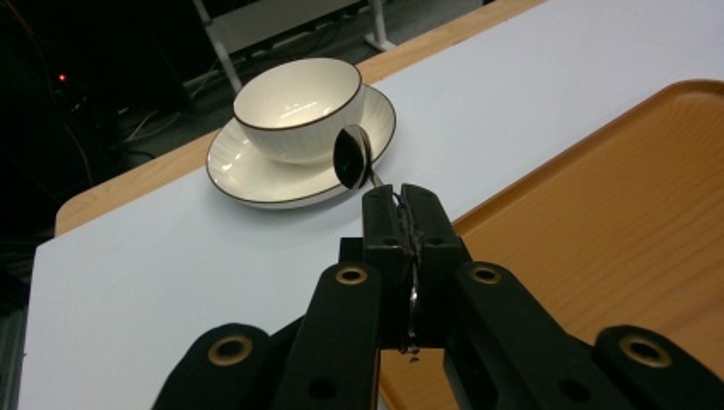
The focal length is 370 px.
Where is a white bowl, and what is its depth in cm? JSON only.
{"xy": [299, 101], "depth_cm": 36.6}
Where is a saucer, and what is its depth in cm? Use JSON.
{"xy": [270, 183], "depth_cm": 34.0}
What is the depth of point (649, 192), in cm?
26.5
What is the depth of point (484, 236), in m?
0.265
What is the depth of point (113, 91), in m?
1.715
